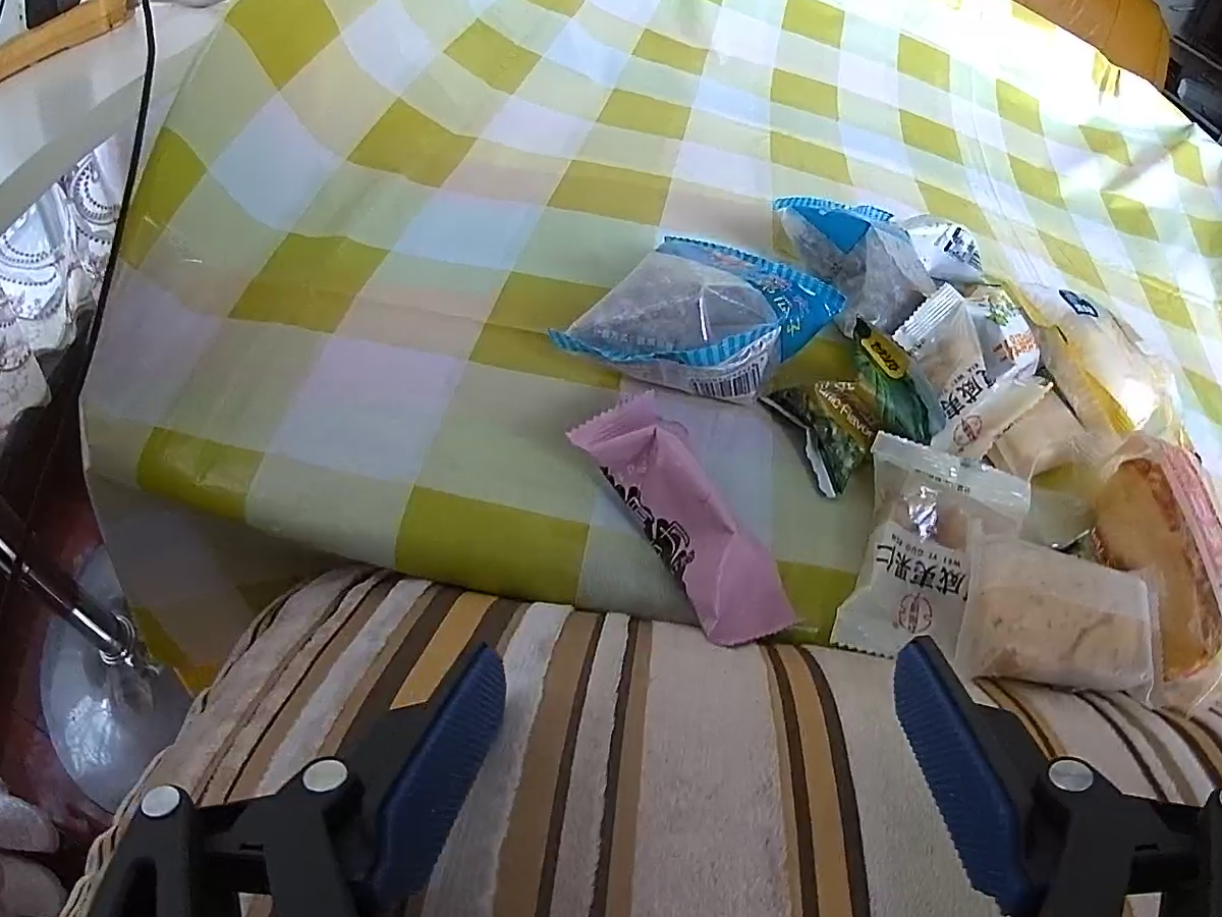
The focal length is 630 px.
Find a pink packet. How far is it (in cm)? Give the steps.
Position in the image: (726, 572)
Endpoints: (609, 410), (767, 635)
Apparent size = sqrt((767 - 609)**2 + (635 - 410)**2) = 275 px
Physical size ~ 8.1 cm
Depth = focal length * physical size / apparent size = 630 * 8.1 / 275 = 18.6 cm
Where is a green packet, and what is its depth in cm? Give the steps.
Position in the image: (839, 420)
Endpoints: (804, 439), (909, 370)
Apparent size = sqrt((909 - 804)**2 + (439 - 370)**2) = 126 px
Physical size ~ 4.5 cm
Depth = focal length * physical size / apparent size = 630 * 4.5 / 126 = 22.5 cm
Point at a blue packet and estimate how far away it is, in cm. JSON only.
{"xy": [703, 318], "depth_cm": 19.4}
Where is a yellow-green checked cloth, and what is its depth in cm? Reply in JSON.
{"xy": [465, 89], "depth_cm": 30.1}
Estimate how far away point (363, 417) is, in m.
0.188
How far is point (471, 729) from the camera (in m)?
0.096
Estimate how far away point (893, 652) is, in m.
0.182
